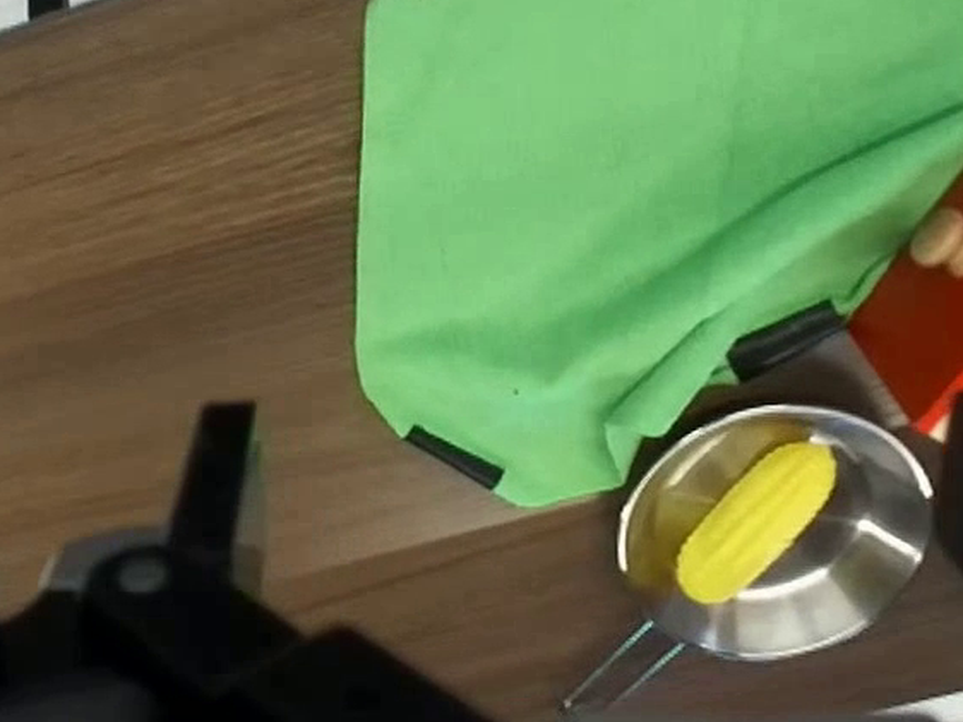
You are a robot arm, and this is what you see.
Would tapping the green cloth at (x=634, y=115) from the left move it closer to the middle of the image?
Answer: no
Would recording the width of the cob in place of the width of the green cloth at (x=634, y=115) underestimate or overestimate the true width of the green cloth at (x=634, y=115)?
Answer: underestimate
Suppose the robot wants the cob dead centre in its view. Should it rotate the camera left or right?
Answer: right
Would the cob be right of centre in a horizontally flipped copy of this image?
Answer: no
